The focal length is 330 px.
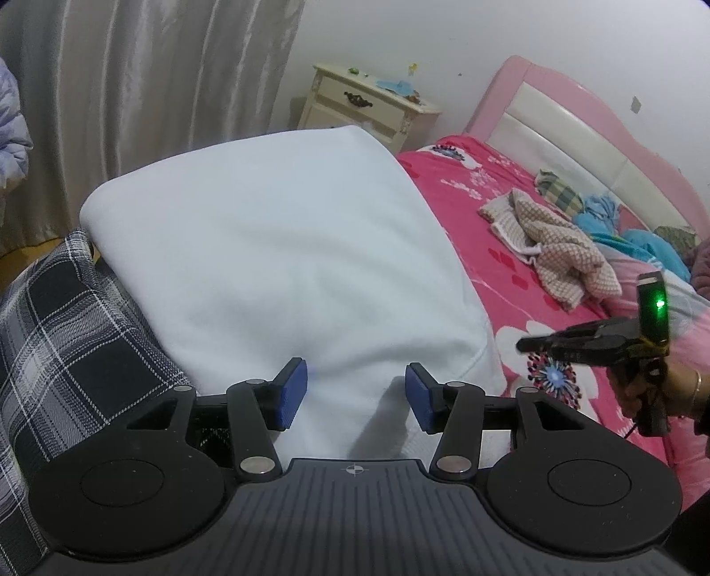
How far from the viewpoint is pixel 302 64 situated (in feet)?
4.32

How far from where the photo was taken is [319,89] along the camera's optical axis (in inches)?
52.65

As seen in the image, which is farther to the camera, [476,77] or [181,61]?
[476,77]

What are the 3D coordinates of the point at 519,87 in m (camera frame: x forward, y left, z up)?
(1.189, -0.757, 0.943)

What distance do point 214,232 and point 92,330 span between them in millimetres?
80

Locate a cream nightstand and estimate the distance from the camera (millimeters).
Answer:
(368,107), 1284 millimeters

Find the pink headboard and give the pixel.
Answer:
[579,112]

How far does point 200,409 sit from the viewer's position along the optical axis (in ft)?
0.27

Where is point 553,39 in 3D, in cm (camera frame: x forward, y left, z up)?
(99.8, -91.7, 116.7)

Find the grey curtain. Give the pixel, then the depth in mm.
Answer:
[133, 67], 636 mm

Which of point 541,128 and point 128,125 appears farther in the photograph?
point 541,128

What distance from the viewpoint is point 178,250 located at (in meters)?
0.14

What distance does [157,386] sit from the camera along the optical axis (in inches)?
3.97

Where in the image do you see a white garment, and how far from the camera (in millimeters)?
[289,248], 172 millimeters

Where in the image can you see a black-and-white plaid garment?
(58, 346)

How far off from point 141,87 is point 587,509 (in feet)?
3.88

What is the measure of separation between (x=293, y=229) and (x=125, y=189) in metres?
0.10

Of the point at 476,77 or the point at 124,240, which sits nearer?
the point at 124,240

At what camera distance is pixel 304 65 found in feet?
4.33

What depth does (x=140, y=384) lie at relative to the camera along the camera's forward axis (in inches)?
3.85

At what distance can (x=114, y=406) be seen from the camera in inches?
3.44

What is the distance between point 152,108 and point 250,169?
3.305 feet
